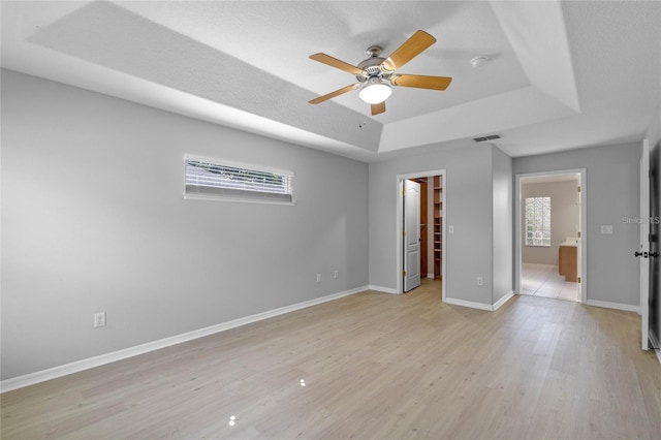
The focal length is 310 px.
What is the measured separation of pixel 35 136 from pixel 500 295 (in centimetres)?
583

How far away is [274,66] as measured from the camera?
9.58 feet

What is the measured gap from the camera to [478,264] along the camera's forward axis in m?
4.69

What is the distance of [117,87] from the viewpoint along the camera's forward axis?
2.73 meters

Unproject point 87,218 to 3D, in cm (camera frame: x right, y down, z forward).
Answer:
(-216, -1, 278)

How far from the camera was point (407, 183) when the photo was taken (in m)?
5.76

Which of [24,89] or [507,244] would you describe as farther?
[507,244]

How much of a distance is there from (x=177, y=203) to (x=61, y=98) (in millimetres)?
1283

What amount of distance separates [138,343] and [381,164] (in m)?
4.54

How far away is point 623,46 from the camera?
6.76ft

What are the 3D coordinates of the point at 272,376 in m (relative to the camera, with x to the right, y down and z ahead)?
(-0.49, 1.33, 2.65)

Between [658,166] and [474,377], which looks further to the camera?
[658,166]

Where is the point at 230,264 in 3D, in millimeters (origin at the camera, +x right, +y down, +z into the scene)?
(-1220, 550, 3832)

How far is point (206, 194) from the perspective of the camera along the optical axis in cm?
360

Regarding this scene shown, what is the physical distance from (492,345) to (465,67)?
280 cm

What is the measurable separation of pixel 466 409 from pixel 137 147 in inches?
142

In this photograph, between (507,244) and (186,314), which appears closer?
(186,314)

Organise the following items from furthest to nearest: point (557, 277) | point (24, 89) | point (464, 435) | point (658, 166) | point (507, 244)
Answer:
1. point (557, 277)
2. point (507, 244)
3. point (658, 166)
4. point (24, 89)
5. point (464, 435)

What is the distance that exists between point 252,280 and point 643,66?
13.9 feet

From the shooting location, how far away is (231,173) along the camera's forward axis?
388 cm

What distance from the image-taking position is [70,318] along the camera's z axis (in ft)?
8.85

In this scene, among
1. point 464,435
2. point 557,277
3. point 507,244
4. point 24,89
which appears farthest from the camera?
point 557,277

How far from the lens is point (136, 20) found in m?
2.20
